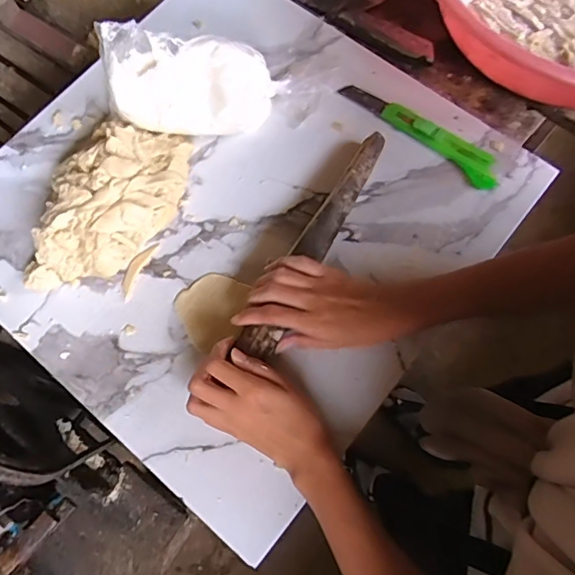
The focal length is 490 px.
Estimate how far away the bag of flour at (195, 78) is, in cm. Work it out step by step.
Endpoints: (100, 58), (276, 90)
Real size ≈ 18.2 cm
Size in the image = √((276 − 100)² + (90 − 58)²) = 179 px
Distance from the camera = focal length × real size / size in the image = 490 × 18.2 / 179 = 49.8 cm
